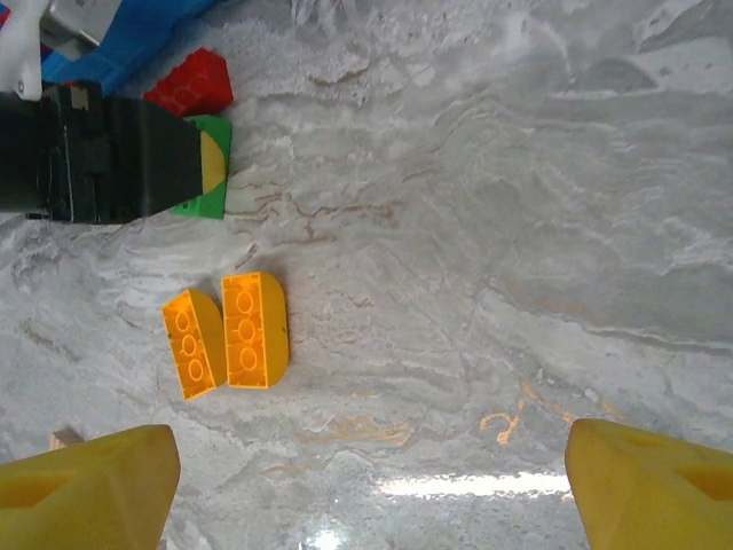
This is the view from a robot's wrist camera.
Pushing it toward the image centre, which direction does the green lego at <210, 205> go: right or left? right
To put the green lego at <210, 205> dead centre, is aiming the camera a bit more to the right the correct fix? no
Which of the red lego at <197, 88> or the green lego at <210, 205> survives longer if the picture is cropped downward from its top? the green lego
